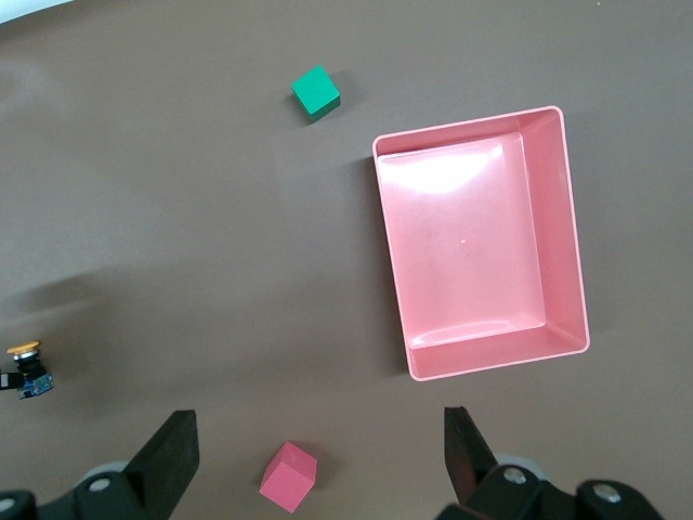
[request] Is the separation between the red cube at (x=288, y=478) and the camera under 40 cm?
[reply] no
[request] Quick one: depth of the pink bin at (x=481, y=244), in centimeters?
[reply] roughly 63.1 cm
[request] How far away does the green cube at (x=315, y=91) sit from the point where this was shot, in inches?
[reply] roughly 22.1 in
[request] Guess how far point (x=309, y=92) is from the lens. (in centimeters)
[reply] roughly 56.1 cm
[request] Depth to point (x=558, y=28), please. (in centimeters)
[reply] roughly 59.5 cm
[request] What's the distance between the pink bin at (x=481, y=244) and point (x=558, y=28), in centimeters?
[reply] roughly 32.6 cm
